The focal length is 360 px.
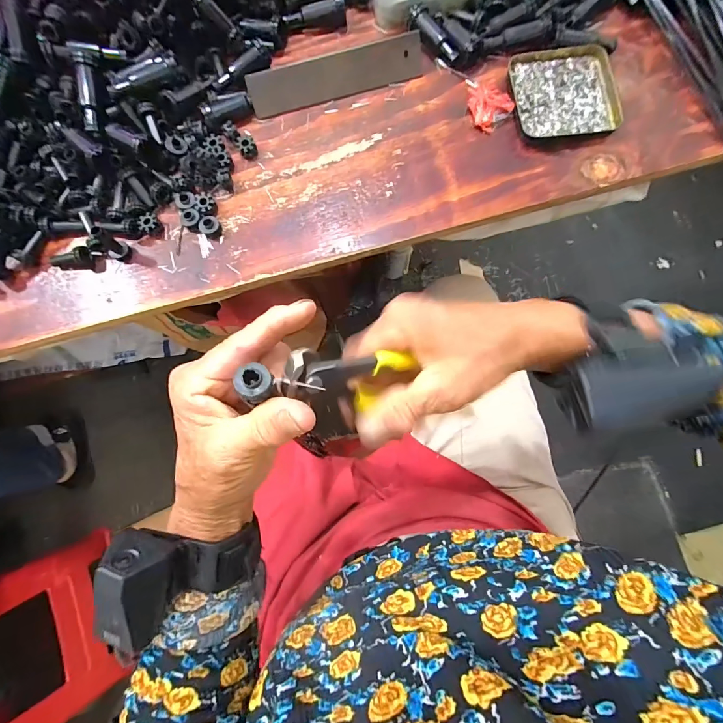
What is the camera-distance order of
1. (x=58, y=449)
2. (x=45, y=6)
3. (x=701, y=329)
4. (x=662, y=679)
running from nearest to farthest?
(x=662, y=679) < (x=701, y=329) < (x=45, y=6) < (x=58, y=449)

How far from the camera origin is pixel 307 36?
0.393 metres

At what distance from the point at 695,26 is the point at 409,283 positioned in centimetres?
78.3

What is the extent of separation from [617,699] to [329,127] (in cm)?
46.5

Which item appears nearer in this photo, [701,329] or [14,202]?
[701,329]

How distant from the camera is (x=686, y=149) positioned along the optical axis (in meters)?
0.351

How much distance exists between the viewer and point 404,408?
0.691 feet

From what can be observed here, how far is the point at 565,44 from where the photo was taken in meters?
0.364

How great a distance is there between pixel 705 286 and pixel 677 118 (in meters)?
0.912

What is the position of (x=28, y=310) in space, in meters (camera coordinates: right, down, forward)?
(-0.314, -0.048, 0.344)

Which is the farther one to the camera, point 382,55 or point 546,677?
point 382,55

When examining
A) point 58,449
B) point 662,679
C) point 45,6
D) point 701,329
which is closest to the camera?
point 662,679

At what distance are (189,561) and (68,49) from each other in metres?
0.445

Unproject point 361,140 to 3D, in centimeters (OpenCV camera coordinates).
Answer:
(0.0, -22.2, 36.5)

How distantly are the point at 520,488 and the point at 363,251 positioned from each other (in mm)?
324

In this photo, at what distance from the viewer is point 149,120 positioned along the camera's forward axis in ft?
1.146

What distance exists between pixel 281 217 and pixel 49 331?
0.240 metres

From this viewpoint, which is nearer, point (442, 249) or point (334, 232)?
point (334, 232)

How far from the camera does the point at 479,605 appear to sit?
0.219 m

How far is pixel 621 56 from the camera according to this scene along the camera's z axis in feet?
1.209

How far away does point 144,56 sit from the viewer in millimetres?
353

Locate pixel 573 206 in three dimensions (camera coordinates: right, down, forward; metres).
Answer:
(0.239, -0.174, 0.411)

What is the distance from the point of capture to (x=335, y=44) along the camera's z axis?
1.281 ft
